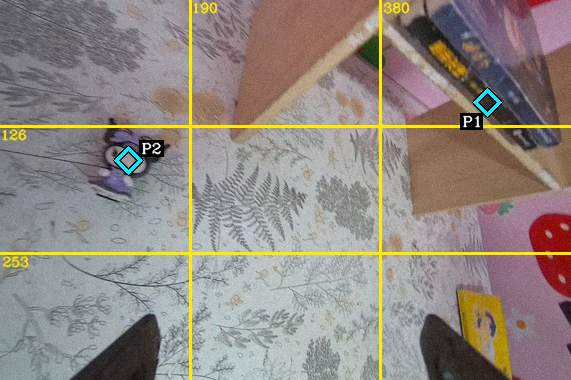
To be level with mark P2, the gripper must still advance 6 inches.
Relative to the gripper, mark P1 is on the right.
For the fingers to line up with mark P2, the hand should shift 5 inches left.
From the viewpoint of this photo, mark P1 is 8 inches away.
